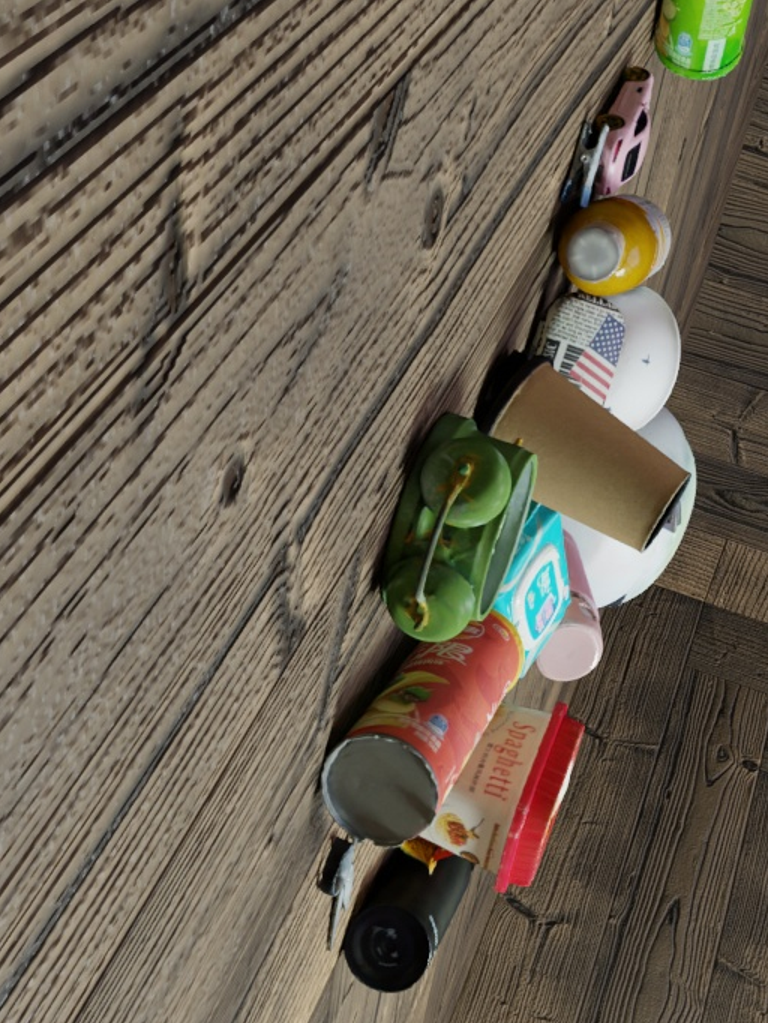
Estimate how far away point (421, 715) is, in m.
0.817
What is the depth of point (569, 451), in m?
0.845
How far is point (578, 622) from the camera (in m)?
1.137
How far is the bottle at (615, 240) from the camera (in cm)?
98.8
